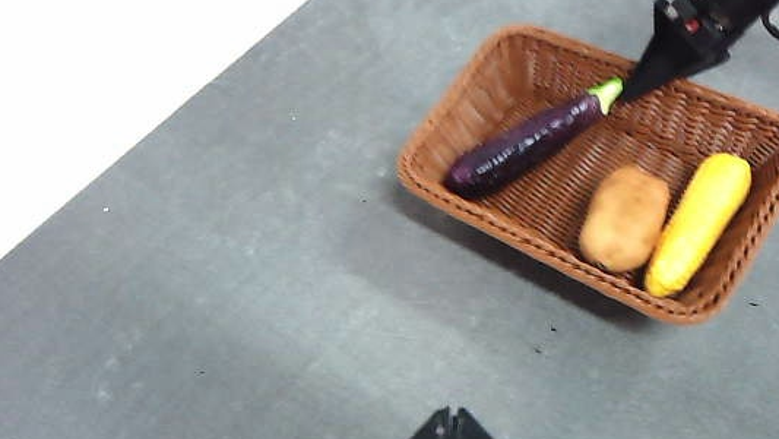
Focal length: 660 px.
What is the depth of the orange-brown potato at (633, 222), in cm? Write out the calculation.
True span ≈ 6.2 cm
Opposite edges: (588, 205), (659, 232)
Span in the image = sqrt((659 - 588)^2 + (232 - 205)^2) = 76 px
Depth = focal length * true span / span in the image = 660 * 6.2 / 76 = 53.8 cm
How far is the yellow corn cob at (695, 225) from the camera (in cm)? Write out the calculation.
True span ≈ 4.1 cm
Opposite edges: (672, 212), (717, 239)
Span in the image = sqrt((717 - 672)^2 + (239 - 212)^2) = 52 px
Depth = focal length * true span / span in the image = 660 * 4.1 / 52 = 52.0 cm
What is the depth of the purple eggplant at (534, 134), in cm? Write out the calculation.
True span ≈ 4.0 cm
Opposite edges: (525, 119), (549, 157)
Span in the image = sqrt((549 - 525)^2 + (157 - 119)^2) = 45 px
Depth = focal length * true span / span in the image = 660 * 4.0 / 45 = 58.7 cm
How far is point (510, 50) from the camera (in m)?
0.645
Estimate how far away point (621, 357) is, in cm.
54.3
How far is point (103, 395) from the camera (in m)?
0.590
